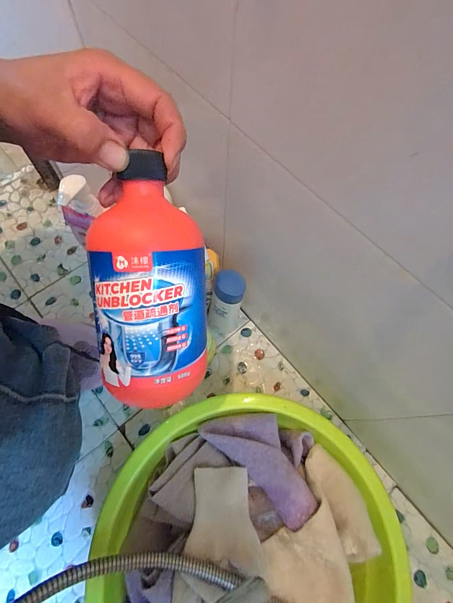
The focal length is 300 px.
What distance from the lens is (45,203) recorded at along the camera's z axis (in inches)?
25.21

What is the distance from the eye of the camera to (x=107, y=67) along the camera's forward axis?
0.560ft

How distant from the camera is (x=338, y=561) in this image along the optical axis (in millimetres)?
336

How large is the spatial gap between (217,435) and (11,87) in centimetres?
37.7

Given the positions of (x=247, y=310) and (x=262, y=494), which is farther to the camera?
(x=247, y=310)

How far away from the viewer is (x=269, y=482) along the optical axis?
1.168 feet

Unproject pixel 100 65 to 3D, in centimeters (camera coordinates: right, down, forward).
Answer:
(-7.1, -13.3, 17.0)

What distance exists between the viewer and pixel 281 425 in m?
0.44

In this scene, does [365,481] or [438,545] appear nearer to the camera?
[365,481]

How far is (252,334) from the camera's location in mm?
580

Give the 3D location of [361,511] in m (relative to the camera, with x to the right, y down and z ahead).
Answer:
(0.157, 0.244, 0.352)

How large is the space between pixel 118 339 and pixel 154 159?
0.350 feet

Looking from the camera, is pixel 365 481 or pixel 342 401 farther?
pixel 342 401

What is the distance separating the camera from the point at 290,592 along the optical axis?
1.071 ft

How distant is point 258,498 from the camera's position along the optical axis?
366mm

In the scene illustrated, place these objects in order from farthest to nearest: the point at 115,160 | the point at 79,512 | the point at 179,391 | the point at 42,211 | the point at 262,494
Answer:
the point at 42,211, the point at 79,512, the point at 262,494, the point at 179,391, the point at 115,160

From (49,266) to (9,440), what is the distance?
503 mm

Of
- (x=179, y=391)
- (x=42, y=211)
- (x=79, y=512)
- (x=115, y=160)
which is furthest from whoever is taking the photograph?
(x=42, y=211)

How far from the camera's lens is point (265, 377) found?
21.69 inches

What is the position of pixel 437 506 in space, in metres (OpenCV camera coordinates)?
(0.333, 0.325, 0.479)

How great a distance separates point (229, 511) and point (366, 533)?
0.15 meters

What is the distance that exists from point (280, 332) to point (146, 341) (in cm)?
43.3

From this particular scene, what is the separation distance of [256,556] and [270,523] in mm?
36
